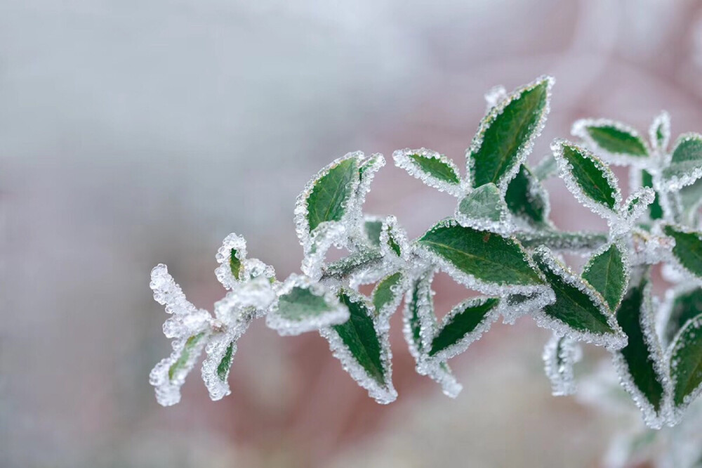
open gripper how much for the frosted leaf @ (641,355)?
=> ~7 mm
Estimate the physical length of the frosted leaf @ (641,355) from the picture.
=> ~20 mm
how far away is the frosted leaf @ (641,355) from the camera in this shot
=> ~126 mm
